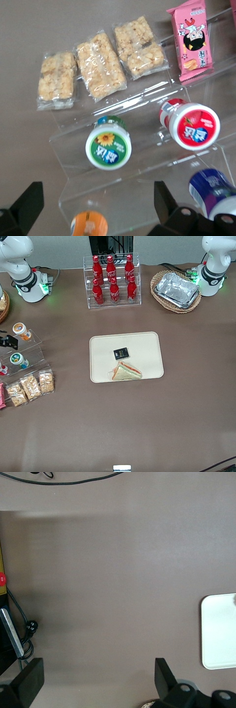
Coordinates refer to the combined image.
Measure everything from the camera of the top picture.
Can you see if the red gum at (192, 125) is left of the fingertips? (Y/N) N.
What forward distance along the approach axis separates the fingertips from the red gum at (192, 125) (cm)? 6.9 cm.
